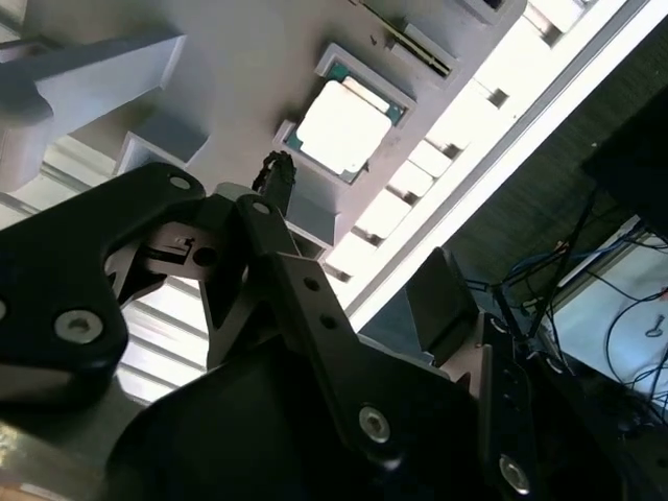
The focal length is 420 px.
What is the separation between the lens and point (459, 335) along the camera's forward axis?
124 mm

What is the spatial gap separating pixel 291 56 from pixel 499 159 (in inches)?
5.53

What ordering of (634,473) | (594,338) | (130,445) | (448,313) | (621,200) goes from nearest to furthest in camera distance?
1. (130,445)
2. (634,473)
3. (448,313)
4. (621,200)
5. (594,338)

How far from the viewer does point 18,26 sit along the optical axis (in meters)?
0.226

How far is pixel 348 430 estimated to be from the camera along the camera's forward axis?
2.46 inches

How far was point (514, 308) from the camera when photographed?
131.0 cm

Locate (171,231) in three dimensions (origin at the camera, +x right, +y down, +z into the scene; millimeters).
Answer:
(-38, -4, 98)

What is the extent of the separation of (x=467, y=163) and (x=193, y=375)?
299 millimetres

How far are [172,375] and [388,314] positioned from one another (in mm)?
1131

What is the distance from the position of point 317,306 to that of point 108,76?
141mm

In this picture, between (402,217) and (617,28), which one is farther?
(402,217)

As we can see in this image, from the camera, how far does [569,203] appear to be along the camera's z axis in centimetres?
118.9

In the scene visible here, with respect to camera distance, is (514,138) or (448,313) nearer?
(448,313)

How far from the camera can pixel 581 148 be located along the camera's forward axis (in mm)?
1099

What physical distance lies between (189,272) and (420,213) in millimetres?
205

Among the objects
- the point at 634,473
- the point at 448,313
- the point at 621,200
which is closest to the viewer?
the point at 634,473

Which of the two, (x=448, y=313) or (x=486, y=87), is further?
(x=486, y=87)

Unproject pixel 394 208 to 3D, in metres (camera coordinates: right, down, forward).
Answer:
(0.042, -0.026, 0.281)

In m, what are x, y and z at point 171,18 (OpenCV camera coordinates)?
(-0.085, -0.121, 0.216)

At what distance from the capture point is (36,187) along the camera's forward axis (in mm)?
281

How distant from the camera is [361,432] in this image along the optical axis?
0.063m

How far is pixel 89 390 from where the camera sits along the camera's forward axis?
6.0 centimetres

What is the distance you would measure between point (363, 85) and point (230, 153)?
0.092 meters
